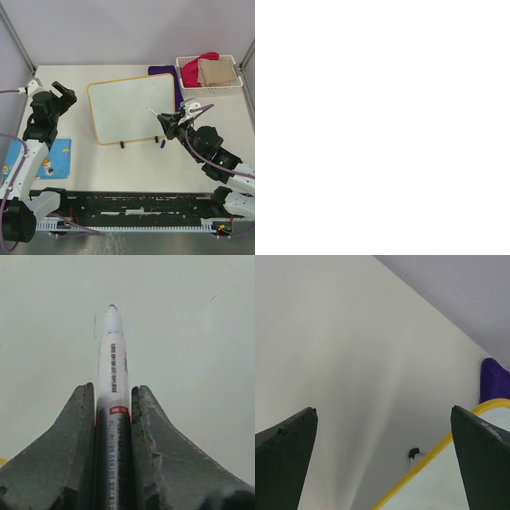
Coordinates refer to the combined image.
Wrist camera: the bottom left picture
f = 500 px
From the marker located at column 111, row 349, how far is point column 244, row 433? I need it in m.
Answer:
0.177m
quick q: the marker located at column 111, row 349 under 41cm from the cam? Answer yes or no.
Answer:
yes
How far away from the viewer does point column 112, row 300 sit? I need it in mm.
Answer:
337mm
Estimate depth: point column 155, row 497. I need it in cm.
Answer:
7.1cm
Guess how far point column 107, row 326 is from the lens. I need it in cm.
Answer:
19.7cm
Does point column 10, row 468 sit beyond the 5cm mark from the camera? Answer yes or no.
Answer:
yes
